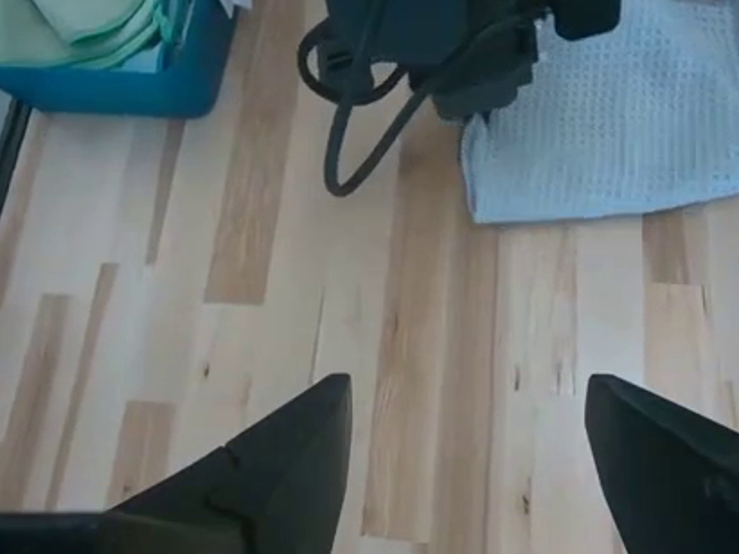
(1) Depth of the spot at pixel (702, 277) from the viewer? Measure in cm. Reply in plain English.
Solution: The camera sees the spot at pixel (702, 277) at a depth of 37 cm.
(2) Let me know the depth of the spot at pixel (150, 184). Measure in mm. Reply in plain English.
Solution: In this image, the depth of the spot at pixel (150, 184) is roughly 473 mm.
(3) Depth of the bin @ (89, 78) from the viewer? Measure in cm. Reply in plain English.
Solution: In this image, the depth of the bin @ (89, 78) is roughly 44 cm.
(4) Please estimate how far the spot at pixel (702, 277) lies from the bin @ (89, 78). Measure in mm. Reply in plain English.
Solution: From the spot at pixel (702, 277) to the bin @ (89, 78) it is 456 mm.
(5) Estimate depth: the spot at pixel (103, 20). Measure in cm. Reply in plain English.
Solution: Looking through the camera, the spot at pixel (103, 20) is about 46 cm away.
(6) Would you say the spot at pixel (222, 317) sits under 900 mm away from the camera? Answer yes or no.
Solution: yes
